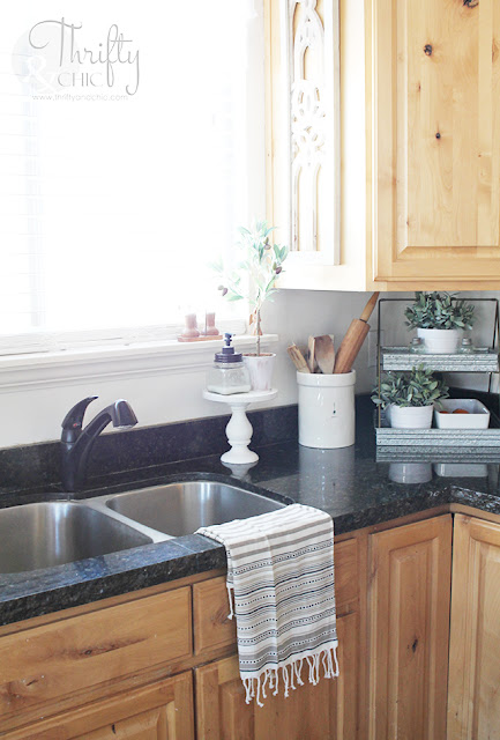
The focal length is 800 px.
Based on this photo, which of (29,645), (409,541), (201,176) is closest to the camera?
(29,645)

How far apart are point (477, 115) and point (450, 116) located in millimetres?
66

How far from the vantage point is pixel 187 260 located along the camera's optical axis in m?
2.14

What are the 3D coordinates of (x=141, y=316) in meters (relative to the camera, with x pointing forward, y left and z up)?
(2.09, 0.28, 0.14)

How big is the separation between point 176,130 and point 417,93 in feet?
2.03

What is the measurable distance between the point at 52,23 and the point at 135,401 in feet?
3.01

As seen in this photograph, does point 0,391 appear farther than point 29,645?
Yes

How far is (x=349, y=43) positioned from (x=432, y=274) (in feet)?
1.95

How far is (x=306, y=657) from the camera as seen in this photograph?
5.23 ft

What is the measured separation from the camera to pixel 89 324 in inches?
78.8

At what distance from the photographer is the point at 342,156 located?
2.00 meters

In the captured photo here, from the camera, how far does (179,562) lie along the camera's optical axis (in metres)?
1.41

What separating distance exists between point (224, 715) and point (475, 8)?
166 cm

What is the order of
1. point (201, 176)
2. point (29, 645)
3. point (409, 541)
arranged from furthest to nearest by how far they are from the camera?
point (201, 176) > point (409, 541) > point (29, 645)

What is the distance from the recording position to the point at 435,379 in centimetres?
247

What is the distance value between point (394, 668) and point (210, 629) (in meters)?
0.54

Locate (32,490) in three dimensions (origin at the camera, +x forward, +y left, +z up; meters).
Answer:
(1.86, 0.50, -0.28)

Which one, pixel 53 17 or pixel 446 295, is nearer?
pixel 53 17

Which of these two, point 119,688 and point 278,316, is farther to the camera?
point 278,316

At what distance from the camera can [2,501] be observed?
1.78 meters

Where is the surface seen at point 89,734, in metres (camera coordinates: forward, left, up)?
(1.36, 0.27, -0.62)

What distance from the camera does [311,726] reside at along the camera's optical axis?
166 cm

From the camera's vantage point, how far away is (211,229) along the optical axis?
2188 mm
